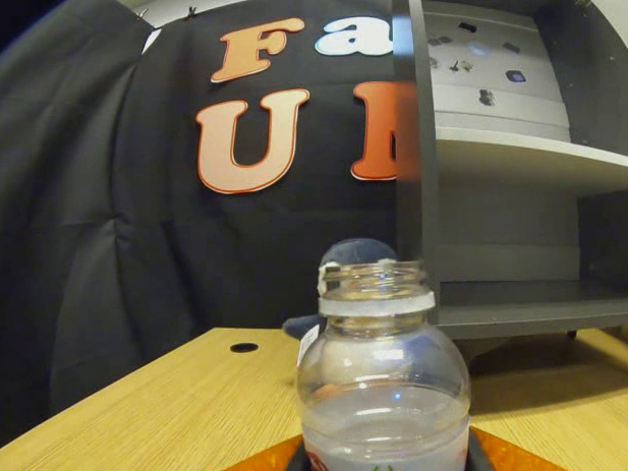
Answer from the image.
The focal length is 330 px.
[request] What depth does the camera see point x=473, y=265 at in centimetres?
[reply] 53.7 cm
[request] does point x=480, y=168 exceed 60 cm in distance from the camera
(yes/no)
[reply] no
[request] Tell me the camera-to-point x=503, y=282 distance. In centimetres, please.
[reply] 50.8 cm
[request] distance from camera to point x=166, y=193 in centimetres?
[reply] 93.7 cm
